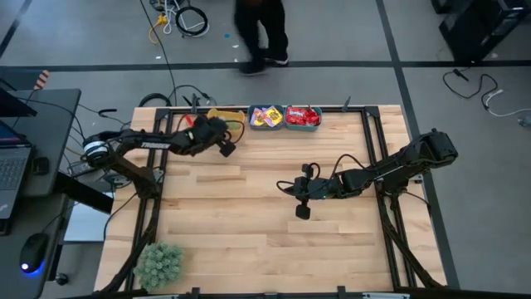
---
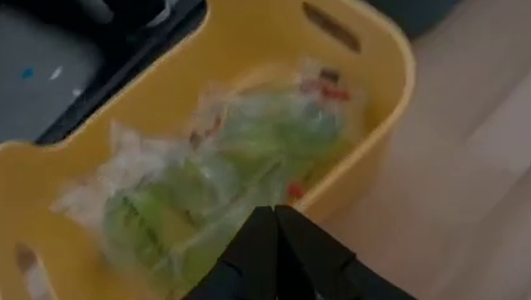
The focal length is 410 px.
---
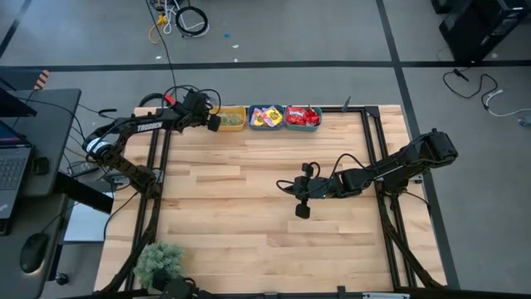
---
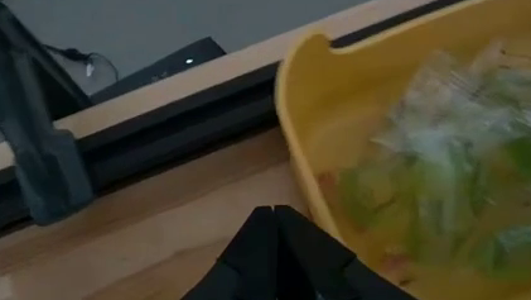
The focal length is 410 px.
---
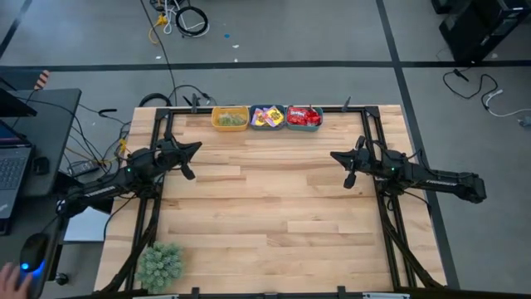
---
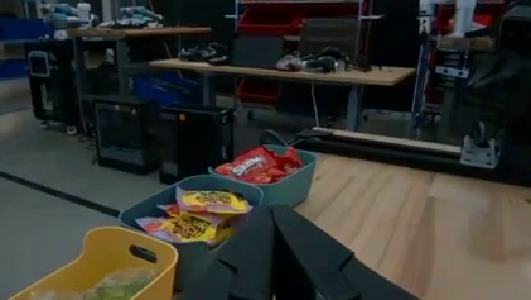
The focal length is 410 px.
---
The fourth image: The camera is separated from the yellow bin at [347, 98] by 17.5 cm.
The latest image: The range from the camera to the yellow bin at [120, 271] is 32.6 cm.
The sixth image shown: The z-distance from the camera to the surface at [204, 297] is 6.1 cm.
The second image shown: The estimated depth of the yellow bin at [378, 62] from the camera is 15.5 cm.
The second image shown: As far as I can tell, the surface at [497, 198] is 15.9 cm from the camera.
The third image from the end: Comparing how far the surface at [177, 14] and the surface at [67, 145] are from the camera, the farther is the surface at [177, 14].
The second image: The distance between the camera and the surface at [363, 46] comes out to 15.7 cm.
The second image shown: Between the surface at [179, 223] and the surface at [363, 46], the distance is 9.8 cm.
